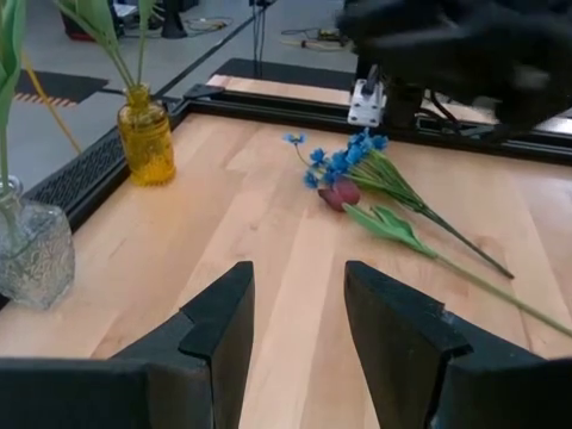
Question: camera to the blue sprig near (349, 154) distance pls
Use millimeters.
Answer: Approximately 526 mm

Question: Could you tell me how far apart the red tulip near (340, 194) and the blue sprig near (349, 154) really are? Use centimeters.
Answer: Approximately 6.9 cm

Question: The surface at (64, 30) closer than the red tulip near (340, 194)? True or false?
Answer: False

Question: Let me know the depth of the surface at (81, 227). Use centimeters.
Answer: Approximately 44.9 cm

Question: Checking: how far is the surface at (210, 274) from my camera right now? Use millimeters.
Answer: Approximately 405 mm

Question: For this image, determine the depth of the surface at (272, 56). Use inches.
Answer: Approximately 133.5 in

